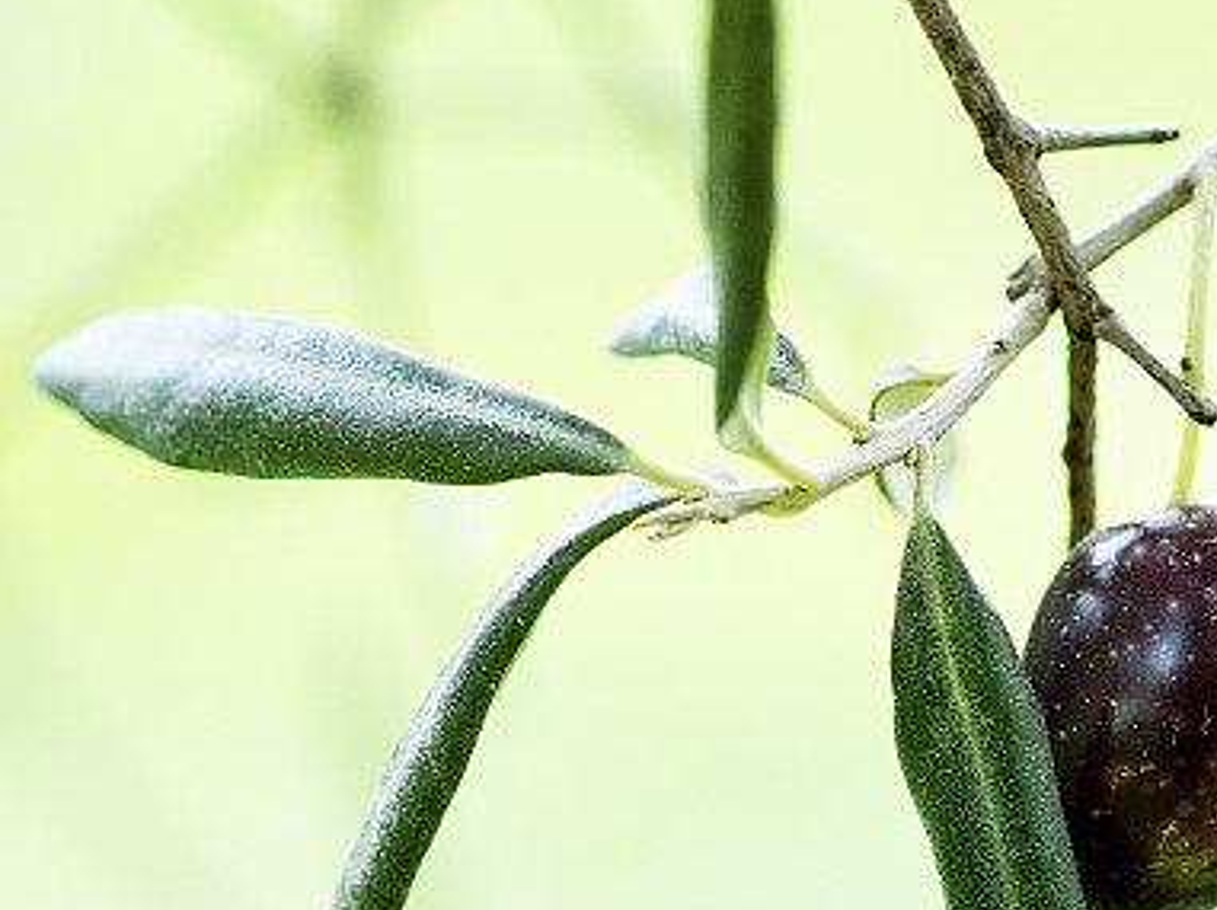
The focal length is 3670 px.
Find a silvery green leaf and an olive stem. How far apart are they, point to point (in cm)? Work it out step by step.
Silvery green leaf: pixel (308, 403), depth ≈ 17.0 cm
Olive stem: pixel (1196, 320), depth ≈ 17.5 cm
Gap across the image ≈ 4.2 cm
Depth gap = 17.5 − 17.0 = 0.5 cm
Total distance = √(gap across the image² + depth gap²) = √(4.2² + 0.5²) = 4.2 cm
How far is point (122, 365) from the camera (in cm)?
17.2
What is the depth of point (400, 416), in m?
0.17
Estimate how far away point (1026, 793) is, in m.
0.17
